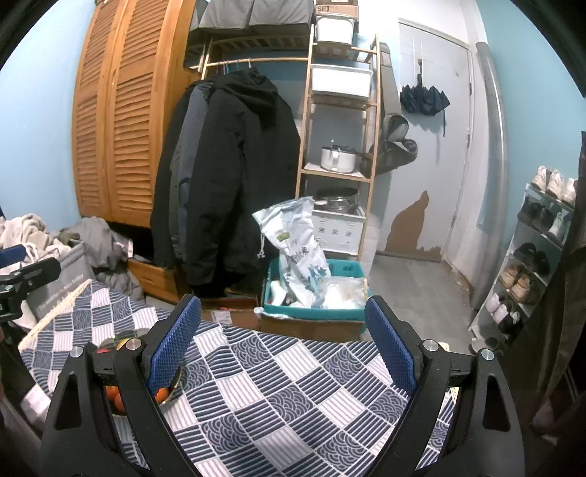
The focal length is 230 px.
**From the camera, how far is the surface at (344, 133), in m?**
1.005 meters

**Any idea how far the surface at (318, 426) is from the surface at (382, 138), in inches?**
37.2 inches

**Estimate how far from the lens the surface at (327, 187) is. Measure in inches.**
42.0 inches

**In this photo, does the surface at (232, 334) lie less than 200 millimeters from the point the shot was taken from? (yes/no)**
No

